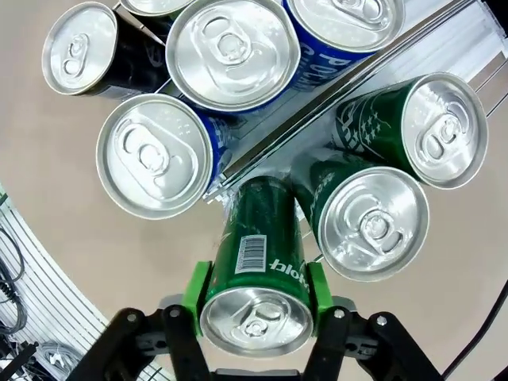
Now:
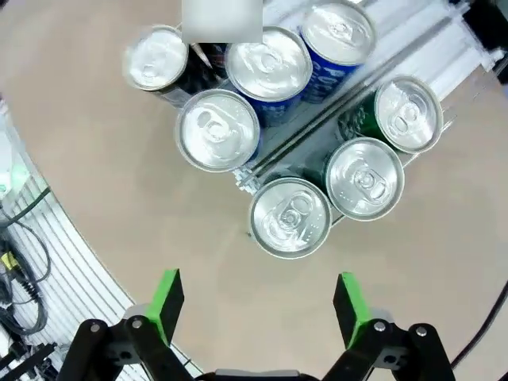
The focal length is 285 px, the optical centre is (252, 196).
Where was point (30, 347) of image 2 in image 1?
[15, 344]
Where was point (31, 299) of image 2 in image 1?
[9, 299]
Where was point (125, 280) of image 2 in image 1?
[92, 293]
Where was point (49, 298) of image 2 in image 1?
[26, 296]
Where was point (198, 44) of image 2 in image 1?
[139, 22]
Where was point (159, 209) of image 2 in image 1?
[119, 219]
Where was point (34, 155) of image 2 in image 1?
out of view
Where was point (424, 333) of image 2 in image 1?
on the gripper
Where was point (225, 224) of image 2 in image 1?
[195, 236]
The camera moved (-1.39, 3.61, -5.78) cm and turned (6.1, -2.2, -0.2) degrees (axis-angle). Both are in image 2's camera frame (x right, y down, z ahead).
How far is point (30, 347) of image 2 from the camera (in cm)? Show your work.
Same point in image 1: (15, 344)
Lens distortion: too large to triangulate
Depth ~ 55.2 cm
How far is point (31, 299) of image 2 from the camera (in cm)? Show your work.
Same point in image 1: (9, 299)
Lens distortion: too large to triangulate
Depth ~ 51.5 cm
